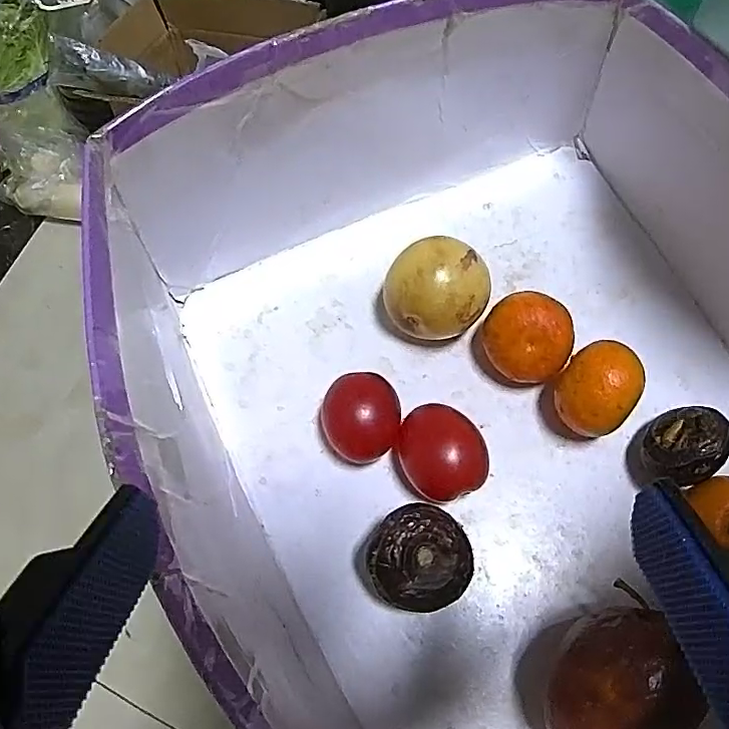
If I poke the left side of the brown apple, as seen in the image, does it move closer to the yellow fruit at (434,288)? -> no
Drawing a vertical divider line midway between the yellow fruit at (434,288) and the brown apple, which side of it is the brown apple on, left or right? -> right
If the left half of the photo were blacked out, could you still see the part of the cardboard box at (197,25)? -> no
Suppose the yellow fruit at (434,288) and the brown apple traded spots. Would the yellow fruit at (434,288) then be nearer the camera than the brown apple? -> yes
